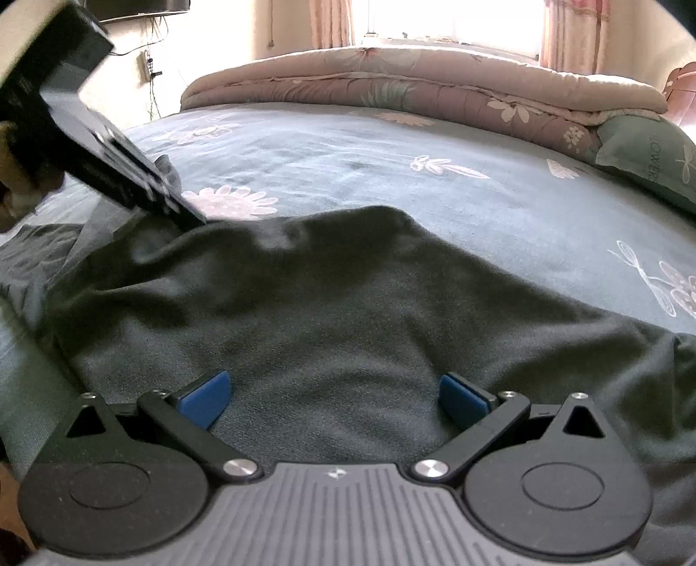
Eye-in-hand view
(1) At what distance from the camera does the spot at pixel <348, 304> appear?
[a] 374 millimetres
[b] 187 millimetres
Solution: [b] 187 millimetres
(2) At what distance from the camera does the spot at pixel <183, 428> appear?
[a] 45 millimetres
[b] 70 millimetres
Solution: [b] 70 millimetres
(3) At what distance from the camera does the spot at pixel <410, 398> appear?
[a] 42 millimetres
[b] 95 millimetres
[c] 63 millimetres
[d] 143 millimetres
Solution: [d] 143 millimetres
